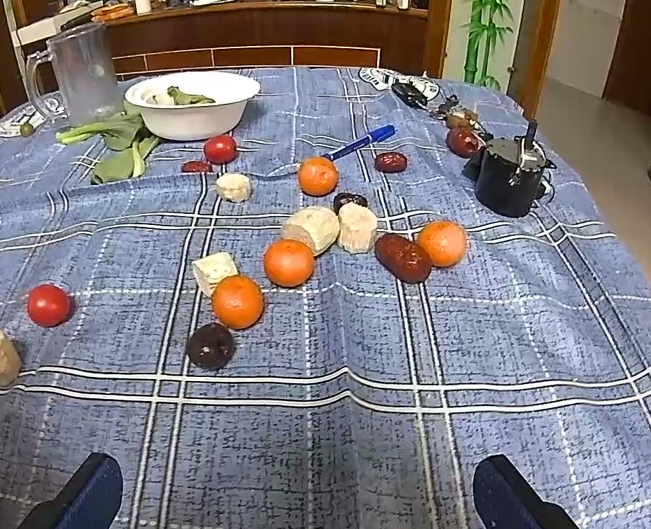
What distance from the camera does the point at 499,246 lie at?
32.7 cm

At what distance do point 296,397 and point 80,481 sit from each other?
0.498ft

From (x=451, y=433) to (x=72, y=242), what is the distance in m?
0.32

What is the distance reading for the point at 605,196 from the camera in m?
1.96

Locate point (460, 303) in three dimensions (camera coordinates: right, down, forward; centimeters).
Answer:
(9.2, 2.4, 27.6)

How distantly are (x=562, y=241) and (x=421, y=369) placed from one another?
19.6 centimetres

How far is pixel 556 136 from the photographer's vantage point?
246.3 cm

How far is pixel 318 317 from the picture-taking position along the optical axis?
263mm

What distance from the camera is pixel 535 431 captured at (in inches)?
8.05

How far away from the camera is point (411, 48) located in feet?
2.93

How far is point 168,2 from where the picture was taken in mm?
964

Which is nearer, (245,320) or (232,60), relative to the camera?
(245,320)

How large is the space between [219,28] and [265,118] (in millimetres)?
602

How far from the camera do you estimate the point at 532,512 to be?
0.07 m

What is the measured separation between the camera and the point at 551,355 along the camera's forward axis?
0.25 m

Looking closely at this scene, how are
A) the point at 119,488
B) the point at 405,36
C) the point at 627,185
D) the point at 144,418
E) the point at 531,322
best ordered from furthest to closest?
the point at 627,185 > the point at 405,36 > the point at 531,322 > the point at 144,418 > the point at 119,488

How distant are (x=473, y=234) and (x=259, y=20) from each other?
2.670 feet

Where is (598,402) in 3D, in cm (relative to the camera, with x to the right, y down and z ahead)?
(17.2, 7.7, 21.3)

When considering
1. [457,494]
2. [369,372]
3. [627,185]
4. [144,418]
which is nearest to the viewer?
[457,494]

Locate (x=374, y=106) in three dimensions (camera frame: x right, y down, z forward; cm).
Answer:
(6.4, -20.7, 52.1)

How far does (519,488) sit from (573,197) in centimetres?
37.5

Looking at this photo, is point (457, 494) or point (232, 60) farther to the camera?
point (232, 60)

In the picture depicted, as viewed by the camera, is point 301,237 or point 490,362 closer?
point 490,362
